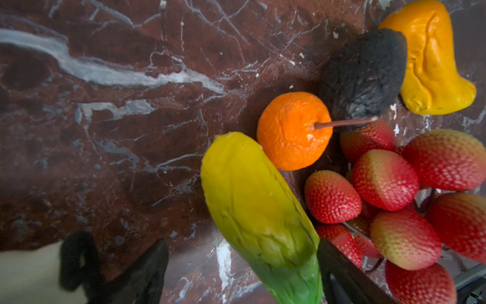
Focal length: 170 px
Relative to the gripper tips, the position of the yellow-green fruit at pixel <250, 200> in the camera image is higher.
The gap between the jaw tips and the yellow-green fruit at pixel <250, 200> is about 3cm.
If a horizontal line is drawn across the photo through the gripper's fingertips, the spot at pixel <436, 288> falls below it.
